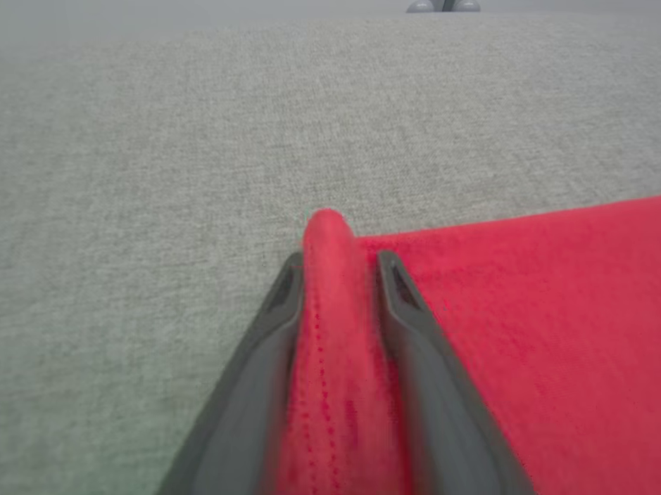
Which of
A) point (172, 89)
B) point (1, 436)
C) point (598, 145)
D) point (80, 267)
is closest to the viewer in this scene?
point (1, 436)

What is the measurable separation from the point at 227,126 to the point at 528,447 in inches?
5.63

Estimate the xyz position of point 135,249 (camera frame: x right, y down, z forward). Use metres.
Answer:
(-0.060, 0.001, 0.109)

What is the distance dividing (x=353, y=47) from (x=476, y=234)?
12.4cm

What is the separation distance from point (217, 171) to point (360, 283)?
0.067 meters

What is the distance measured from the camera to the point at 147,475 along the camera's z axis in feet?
0.259

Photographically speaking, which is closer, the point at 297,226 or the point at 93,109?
the point at 297,226

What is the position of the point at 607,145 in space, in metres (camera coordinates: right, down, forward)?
(0.112, -0.041, 0.129)

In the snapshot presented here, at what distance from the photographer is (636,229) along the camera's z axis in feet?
0.352

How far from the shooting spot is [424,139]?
132mm

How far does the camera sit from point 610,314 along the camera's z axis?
3.66 inches

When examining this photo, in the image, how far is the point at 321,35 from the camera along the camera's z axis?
0.594 ft

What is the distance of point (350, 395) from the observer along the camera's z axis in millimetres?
81

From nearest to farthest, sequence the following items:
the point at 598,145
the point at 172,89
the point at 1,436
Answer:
1. the point at 1,436
2. the point at 598,145
3. the point at 172,89

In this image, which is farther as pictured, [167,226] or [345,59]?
[345,59]

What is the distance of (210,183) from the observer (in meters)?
0.122

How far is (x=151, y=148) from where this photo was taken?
0.133 m

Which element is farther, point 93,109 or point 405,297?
point 93,109

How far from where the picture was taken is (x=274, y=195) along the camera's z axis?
0.119 metres

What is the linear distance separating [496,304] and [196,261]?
8.9cm

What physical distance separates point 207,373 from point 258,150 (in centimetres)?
8.0

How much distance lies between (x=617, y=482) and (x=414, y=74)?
16.2 cm

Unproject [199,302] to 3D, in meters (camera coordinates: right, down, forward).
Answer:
(-0.037, 0.015, 0.100)
